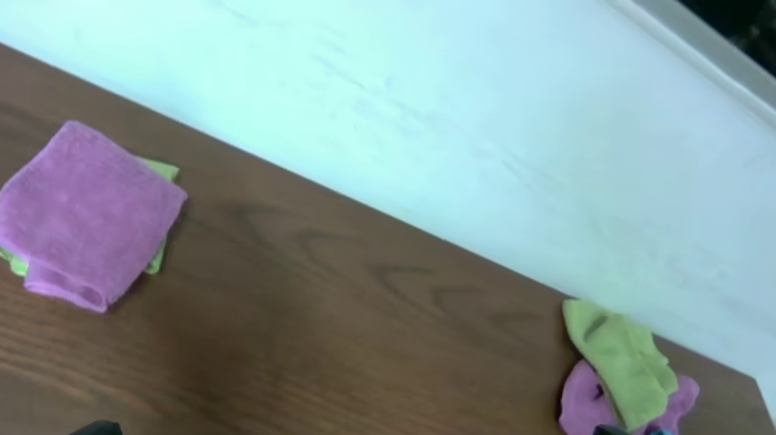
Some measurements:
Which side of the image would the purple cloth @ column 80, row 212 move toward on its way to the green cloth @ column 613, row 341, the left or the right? right
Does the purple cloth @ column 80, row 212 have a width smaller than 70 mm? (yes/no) no
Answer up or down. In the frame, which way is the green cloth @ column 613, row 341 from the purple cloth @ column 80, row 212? down
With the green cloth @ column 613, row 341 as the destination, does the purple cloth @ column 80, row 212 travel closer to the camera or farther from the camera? farther
